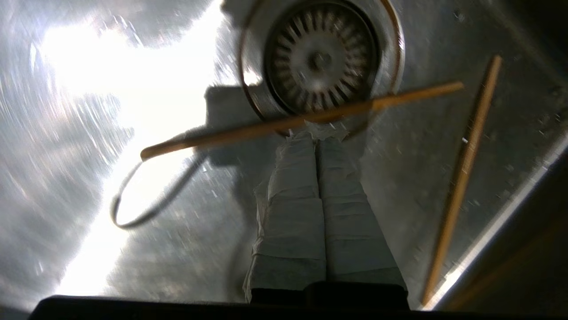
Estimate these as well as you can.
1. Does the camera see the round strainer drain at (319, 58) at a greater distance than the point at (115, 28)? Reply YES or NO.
YES
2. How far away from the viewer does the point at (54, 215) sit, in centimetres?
Its depth is about 19.4 cm.
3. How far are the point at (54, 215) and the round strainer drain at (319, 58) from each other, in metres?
It's about 0.216 m.
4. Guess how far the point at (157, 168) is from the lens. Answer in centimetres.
I'd estimate 20.2 cm.
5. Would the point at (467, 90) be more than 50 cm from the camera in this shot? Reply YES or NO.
NO
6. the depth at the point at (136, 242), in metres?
The camera is 0.209 m from the point at (136, 242).
